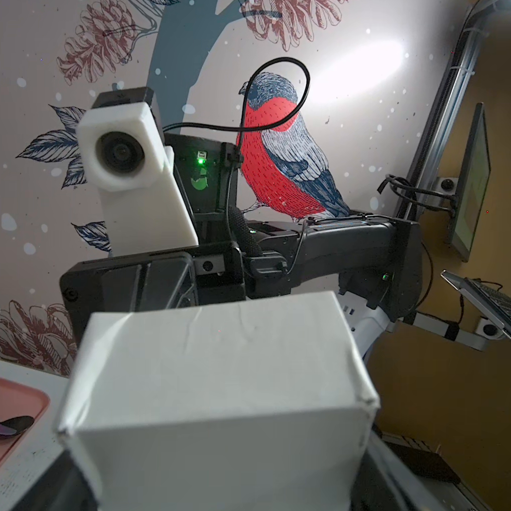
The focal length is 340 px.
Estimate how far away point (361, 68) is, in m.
0.696
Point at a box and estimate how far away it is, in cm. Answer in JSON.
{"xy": [220, 409], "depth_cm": 7.3}
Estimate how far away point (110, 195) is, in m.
0.171
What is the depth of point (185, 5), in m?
0.639
